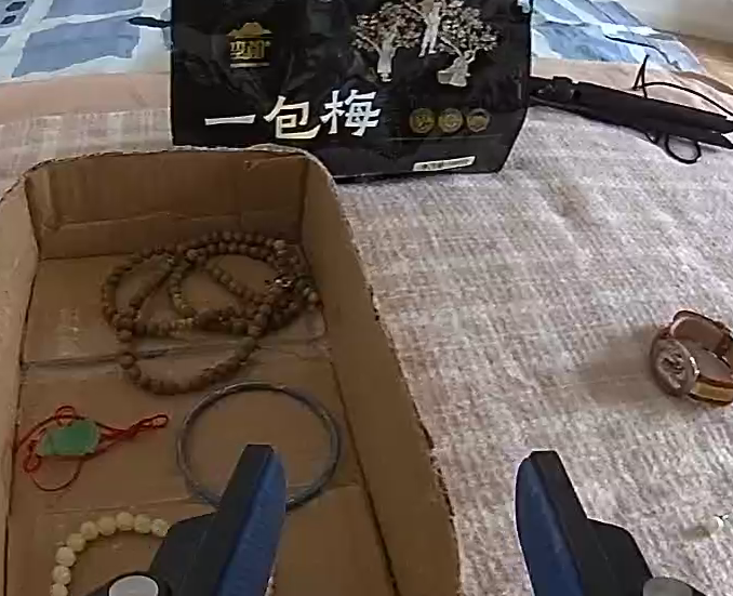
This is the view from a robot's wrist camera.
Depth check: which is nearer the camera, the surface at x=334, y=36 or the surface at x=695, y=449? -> The surface at x=695, y=449, it seems.
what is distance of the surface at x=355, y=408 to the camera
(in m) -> Maybe 0.293 meters.
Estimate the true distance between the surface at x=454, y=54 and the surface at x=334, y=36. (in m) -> 0.083 meters
